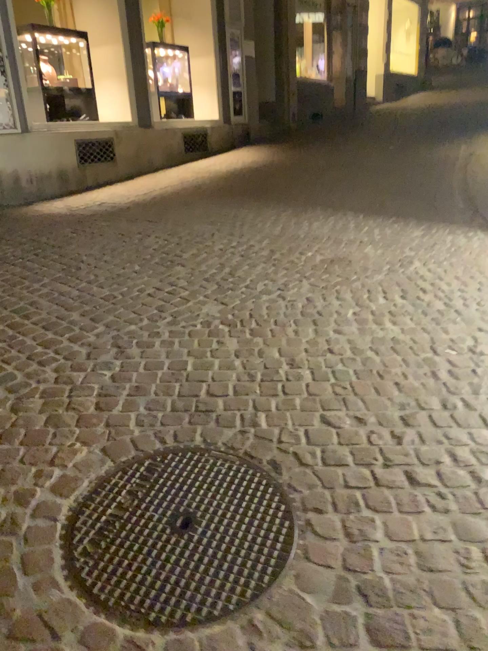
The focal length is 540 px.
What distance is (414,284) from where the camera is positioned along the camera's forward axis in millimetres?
3385

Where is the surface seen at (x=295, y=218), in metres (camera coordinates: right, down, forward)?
(0.46, -0.88, 4.77)

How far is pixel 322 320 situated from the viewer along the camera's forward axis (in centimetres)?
290

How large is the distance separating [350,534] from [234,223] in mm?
3370

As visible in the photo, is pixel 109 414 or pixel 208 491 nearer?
pixel 208 491

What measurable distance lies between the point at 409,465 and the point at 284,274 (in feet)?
6.05

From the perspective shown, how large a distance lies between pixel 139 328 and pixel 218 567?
1.52 m

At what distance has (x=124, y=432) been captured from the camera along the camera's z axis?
204cm

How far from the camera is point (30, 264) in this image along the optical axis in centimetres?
378

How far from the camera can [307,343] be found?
2664 mm

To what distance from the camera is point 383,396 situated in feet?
7.40

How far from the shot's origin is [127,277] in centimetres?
349

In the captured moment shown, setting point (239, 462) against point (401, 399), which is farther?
point (401, 399)

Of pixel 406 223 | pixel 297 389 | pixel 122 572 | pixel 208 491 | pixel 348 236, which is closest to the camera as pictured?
pixel 122 572

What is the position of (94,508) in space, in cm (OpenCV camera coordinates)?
(-47, 60, 170)

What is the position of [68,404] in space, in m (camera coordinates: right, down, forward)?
(-0.70, 0.35, 2.18)

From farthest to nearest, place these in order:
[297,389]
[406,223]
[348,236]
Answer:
1. [406,223]
2. [348,236]
3. [297,389]

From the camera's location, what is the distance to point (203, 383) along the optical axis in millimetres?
2338

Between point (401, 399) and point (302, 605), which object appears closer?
point (302, 605)

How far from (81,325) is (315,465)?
1.53 metres

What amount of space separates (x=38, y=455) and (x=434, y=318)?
2103mm

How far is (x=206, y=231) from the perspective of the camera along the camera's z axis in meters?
4.42

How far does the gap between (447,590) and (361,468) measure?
0.50 metres
